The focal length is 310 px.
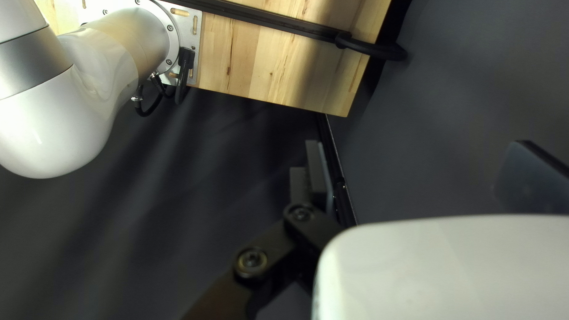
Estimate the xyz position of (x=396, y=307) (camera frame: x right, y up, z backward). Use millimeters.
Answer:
(22, -29, -61)

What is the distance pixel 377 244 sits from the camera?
0.239 ft

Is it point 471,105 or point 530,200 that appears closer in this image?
point 530,200

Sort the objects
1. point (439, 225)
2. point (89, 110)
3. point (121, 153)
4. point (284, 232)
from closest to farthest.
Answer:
point (439, 225), point (284, 232), point (89, 110), point (121, 153)

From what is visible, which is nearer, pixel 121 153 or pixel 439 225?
pixel 439 225

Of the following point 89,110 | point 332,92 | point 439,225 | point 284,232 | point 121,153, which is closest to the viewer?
point 439,225

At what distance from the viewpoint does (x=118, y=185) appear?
2.452ft

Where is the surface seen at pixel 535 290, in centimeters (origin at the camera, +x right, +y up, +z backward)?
(4.9, -2.6, -6.1)

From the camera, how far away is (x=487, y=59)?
41.3cm

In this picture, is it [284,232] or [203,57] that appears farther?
[203,57]

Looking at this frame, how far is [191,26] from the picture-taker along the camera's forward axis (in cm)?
50.4

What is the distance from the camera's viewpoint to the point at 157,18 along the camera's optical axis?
0.472 metres

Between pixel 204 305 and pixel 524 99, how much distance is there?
417 mm

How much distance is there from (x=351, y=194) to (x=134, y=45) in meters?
0.652

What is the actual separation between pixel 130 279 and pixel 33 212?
27.2cm

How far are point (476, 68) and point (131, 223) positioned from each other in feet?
2.288

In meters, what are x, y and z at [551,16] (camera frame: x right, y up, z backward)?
(0.283, 0.149, -0.329)

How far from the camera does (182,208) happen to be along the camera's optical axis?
0.731m

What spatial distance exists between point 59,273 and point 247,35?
0.553m

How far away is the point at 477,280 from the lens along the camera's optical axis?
63 millimetres

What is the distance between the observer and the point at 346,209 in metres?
0.813

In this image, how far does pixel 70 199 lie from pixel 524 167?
32.00 inches

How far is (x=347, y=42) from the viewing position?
0.501 meters
